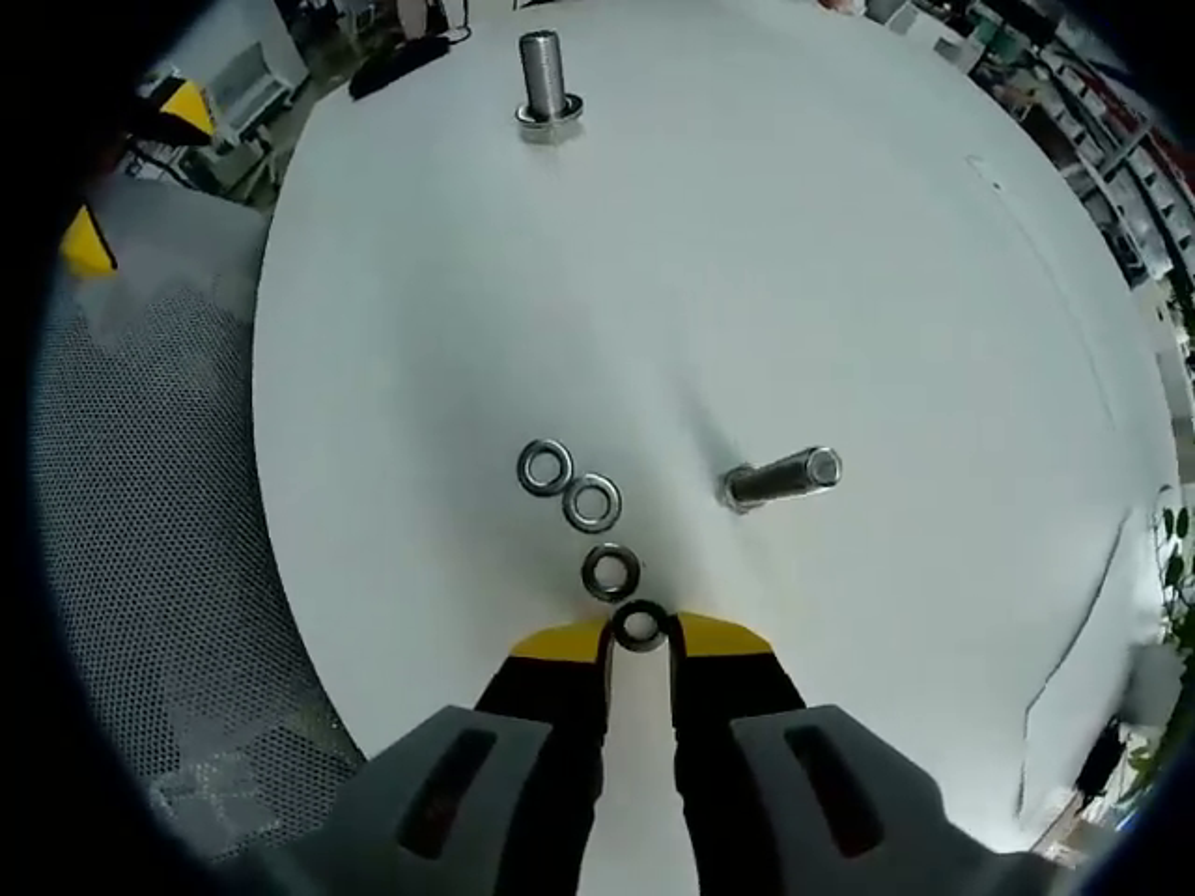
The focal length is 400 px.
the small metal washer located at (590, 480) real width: 2 centimeters
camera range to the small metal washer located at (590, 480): 13 centimeters
